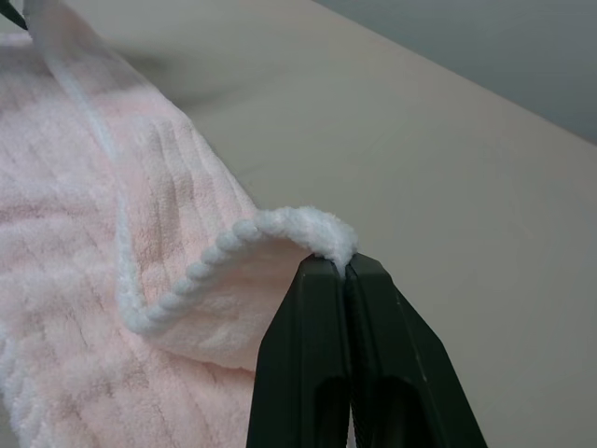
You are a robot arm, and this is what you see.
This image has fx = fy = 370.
Find the difference in distance from the camera, the spot at pixel (108, 432) versus the spot at pixel (264, 366). Answer in cm. Digits only.
=> 4.7
How much distance lies between the spot at pixel (122, 68) and the spot at pixel (264, 366), point to point? Answer in cm. Digits only.
=> 29.0
The spot at pixel (336, 314) to the spot at pixel (108, 432), how far? Answer in cm. Digits only.
=> 8.9
What's the as-the-crow-flies distance from the spot at pixel (251, 237) to the spot at pixel (133, 433)? Answer in cm. Digits only.
=> 7.5
The spot at pixel (235, 343) — depth? Answer in cm. Digits only.
=> 10.8
how far away is the spot at pixel (133, 433) from the camera in this shot
Answer in cm. Digits only.
=> 11.1
I'd like the distance from the camera to the spot at pixel (251, 237). Answer in cm. Digits only.
=> 8.9
what is distance of the spot at pixel (336, 314) to the camera
Answer in cm. Digits only.
=> 6.7
